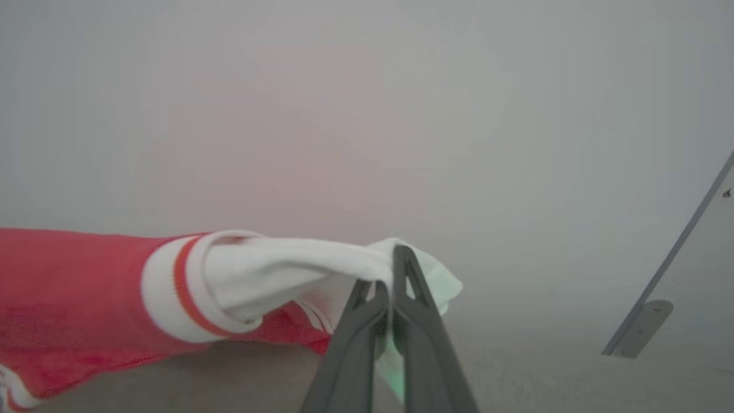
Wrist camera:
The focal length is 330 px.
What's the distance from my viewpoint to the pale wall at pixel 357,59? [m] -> 0.277 metres
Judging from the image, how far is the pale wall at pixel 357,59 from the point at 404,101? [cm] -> 5.3 centimetres
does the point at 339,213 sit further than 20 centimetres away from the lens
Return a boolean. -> true
